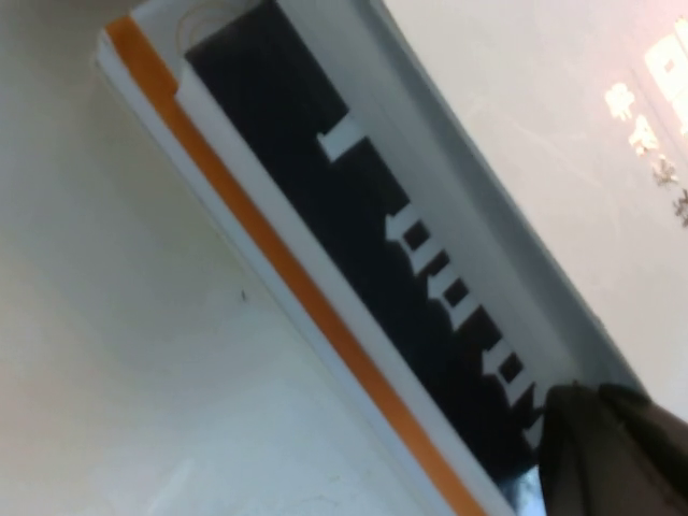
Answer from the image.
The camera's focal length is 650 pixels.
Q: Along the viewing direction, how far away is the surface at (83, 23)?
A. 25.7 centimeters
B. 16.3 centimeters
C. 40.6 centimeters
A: B. 16.3 centimeters
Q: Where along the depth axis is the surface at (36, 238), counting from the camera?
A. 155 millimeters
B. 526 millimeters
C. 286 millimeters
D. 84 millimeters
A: A. 155 millimeters
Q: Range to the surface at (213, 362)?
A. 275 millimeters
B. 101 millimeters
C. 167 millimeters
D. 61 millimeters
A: C. 167 millimeters
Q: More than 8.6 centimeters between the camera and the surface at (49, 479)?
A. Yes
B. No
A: A. Yes
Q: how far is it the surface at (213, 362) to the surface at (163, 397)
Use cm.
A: 1.5 centimeters.
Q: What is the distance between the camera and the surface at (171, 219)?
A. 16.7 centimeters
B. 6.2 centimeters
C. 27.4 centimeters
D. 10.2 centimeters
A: A. 16.7 centimeters
